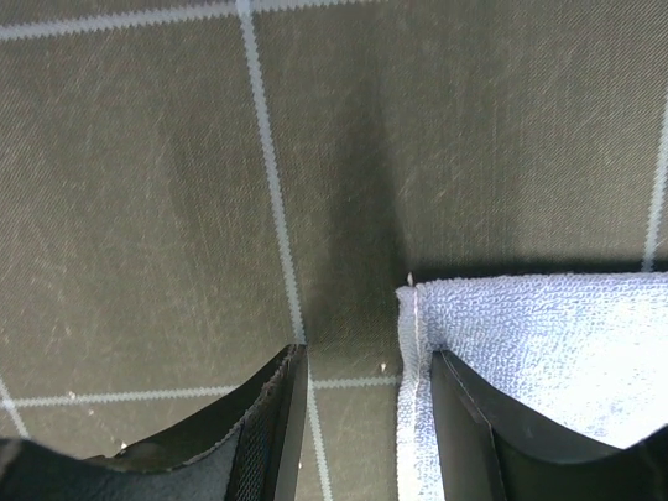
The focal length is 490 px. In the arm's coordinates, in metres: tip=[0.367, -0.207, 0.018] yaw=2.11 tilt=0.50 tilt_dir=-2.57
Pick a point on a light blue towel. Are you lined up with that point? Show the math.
Light blue towel: pixel (619, 355)
Where the gripper would land: (369, 352)
Error right in the picture ≈ 0.077 m
Error up in the picture ≈ 0.002 m
Picture right, in the arm's axes = (cos(yaw), sin(yaw)) = (cos(2.11), sin(2.11)) = (-0.513, 0.858)
Picture up, in the arm's axes = (-sin(yaw), cos(yaw)) = (-0.858, -0.513)
Move = error right × picture right + error up × picture up = 0.077 × (-0.513, 0.858) + 0.002 × (-0.858, -0.513) = (-0.041, 0.065) m
Target = tip + move = (0.367, -0.207) + (-0.041, 0.065) = (0.326, -0.142) m
Length of the move = √((-0.041)² + 0.065²) = 0.077 m
Lined up (within 0.02 m)? 0.077 ≥ 0.02, so no
